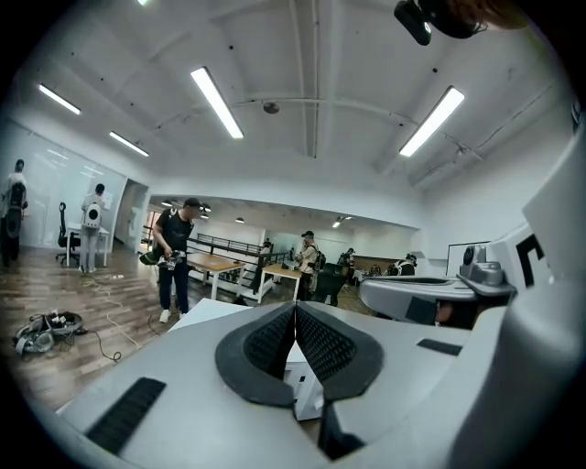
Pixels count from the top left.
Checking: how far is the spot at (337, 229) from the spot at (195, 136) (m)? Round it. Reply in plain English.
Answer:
Roughly 5.2 m.
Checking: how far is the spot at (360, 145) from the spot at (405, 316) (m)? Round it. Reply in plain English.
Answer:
Roughly 3.2 m.
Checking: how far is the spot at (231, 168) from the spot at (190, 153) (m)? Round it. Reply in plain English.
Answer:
Roughly 1.7 m.
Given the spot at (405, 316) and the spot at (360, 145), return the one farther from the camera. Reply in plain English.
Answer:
Probably the spot at (360, 145).
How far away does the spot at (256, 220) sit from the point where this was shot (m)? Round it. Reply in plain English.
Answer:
It's roughly 5.0 m from the lens.
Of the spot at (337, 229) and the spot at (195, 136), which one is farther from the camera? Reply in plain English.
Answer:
The spot at (337, 229) sits farther back.
